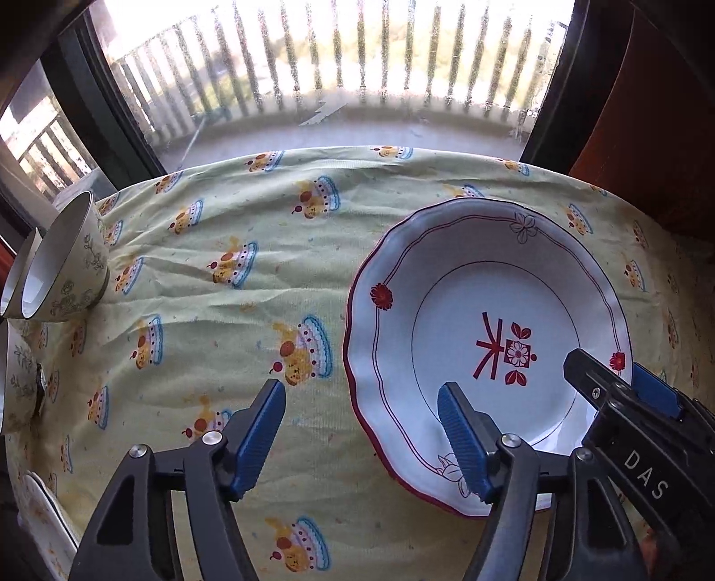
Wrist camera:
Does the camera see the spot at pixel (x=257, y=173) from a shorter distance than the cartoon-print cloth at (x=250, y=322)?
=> Nope
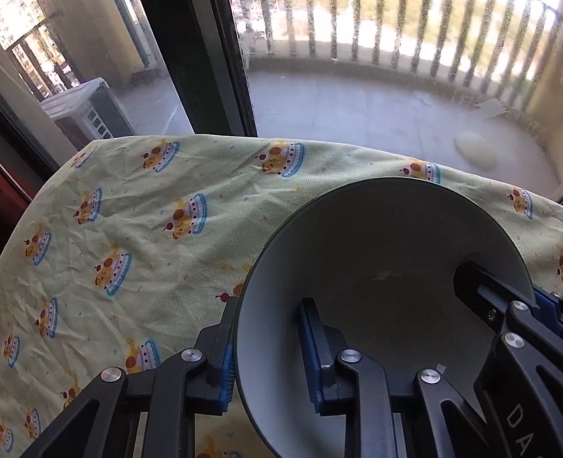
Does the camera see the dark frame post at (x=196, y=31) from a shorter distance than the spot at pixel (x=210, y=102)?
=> Yep
